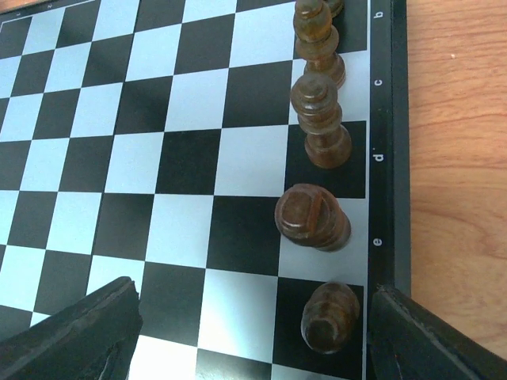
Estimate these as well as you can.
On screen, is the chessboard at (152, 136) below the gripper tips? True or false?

False.

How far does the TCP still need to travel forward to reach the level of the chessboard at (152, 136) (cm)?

8.1 centimetres.

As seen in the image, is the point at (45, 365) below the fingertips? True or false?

True.

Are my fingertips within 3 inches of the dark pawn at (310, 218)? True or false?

True.

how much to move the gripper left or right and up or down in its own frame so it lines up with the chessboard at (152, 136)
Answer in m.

Left 0.054 metres; up 0.028 metres.

